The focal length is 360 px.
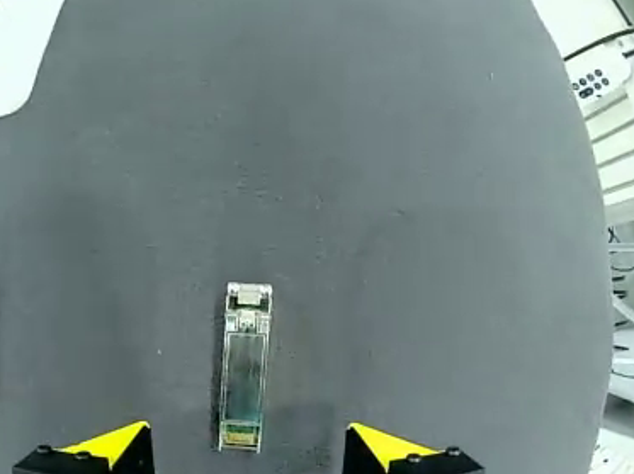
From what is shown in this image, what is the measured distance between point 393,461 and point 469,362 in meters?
0.064

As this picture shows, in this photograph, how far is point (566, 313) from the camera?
0.141m

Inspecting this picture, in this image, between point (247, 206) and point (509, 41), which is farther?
point (509, 41)

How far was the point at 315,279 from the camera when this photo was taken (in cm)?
12.2

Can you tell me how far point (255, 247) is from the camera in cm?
12.0

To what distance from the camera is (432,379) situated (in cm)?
12.2

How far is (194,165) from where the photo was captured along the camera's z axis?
4.82 inches

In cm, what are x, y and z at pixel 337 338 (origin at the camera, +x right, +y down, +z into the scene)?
(0.7, 3.4, 11.9)

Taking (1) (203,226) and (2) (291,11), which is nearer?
(1) (203,226)

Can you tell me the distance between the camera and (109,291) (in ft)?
0.354

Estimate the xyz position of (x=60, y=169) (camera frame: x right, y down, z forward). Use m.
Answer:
(-0.098, -0.031, 0.113)

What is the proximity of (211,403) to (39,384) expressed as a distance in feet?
0.225

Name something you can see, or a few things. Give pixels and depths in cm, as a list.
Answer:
- black mat [425, 138]: 14.2 cm

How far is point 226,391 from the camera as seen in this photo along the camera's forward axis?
0.108 meters

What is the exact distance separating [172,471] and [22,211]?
0.385ft

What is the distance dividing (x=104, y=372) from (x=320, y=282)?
0.271 ft

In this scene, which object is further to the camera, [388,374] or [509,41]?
[509,41]

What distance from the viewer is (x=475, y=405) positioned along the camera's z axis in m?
0.123
